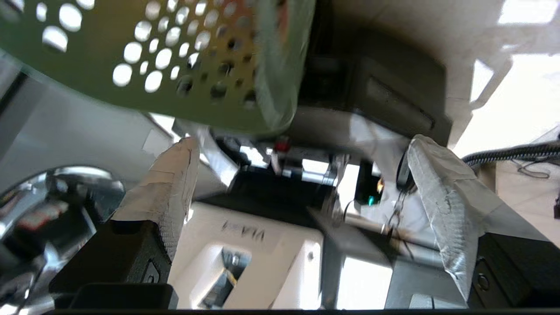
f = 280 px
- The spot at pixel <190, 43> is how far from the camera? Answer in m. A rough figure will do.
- Roughly 0.33 metres.
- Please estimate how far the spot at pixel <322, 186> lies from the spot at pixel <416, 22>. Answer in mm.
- About 320 millimetres apart.
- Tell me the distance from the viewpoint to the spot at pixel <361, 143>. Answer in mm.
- That's 373 millimetres.
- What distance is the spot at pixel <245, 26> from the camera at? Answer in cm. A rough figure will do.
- The camera is 32 centimetres from the spot at pixel <245, 26>.
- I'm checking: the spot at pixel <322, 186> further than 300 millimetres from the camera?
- Yes
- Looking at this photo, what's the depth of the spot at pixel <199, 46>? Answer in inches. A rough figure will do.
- 13 inches or so.
